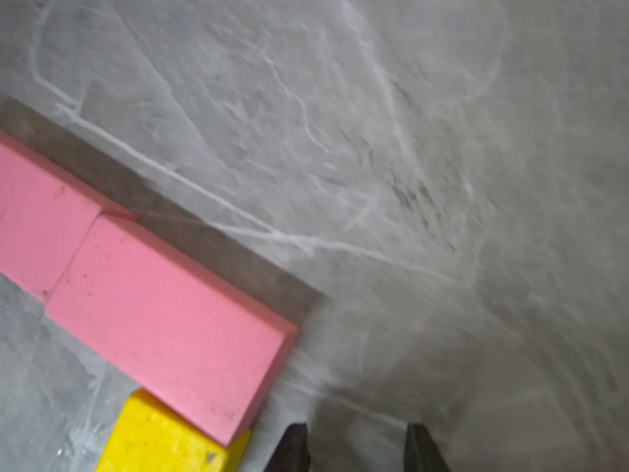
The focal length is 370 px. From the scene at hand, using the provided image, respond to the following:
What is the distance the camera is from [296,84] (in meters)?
0.117

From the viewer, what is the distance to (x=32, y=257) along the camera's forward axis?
110 millimetres

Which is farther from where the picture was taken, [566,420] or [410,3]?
[410,3]

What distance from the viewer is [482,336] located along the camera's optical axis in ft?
0.317

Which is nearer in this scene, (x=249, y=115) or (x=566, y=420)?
(x=566, y=420)

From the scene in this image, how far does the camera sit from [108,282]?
0.104m

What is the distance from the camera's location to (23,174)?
114mm

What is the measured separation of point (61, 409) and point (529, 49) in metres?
0.170

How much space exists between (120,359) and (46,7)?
0.389 feet

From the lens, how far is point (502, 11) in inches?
4.22

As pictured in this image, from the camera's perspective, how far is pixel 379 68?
11.3 cm

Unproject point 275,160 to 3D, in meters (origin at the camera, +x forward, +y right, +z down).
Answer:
(0.115, -0.011, -0.021)

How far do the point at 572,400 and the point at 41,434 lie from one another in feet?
0.490

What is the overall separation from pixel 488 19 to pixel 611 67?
1.49 inches

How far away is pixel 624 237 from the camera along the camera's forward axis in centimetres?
9.2

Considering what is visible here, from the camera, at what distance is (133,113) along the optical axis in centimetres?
12.8

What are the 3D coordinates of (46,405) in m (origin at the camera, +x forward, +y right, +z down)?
(0.120, -0.078, 0.047)

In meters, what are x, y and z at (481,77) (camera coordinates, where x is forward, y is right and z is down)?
(0.106, 0.050, -0.044)

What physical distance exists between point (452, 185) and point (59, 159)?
12.5cm

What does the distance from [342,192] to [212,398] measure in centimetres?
6.1
